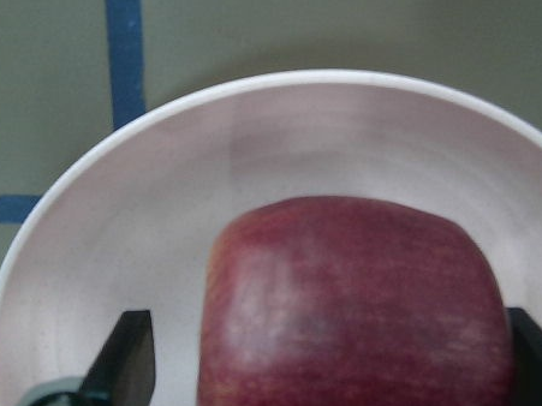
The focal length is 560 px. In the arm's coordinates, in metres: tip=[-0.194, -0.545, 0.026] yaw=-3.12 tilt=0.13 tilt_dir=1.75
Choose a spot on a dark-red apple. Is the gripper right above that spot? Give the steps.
Dark-red apple: pixel (357, 352)
Where the gripper would land: (314, 278)
Error right in the picture ≈ 0.004 m
Error up in the picture ≈ 0.025 m (as if seen from straight overhead; perspective puts the point's pixel below the landing spot)
Picture right, in the arm's axes = (cos(yaw), sin(yaw)) = (cos(-3.12), sin(-3.12)) = (-1.000, -0.022)
Picture up, in the arm's axes = (-sin(yaw), cos(yaw)) = (0.022, -1.000)
Move = error right × picture right + error up × picture up = 0.004 × (-1.000, -0.022) + 0.025 × (0.022, -1.000) = (-0.003, -0.025) m
Goal = tip + move = (-0.194, -0.545) + (-0.003, -0.025) = (-0.197, -0.570) m
Distance to move = √((-0.003)² + (-0.025)²) = 0.025 m
Lined up (within 0.02 m)? 0.025 ≥ 0.02, so no
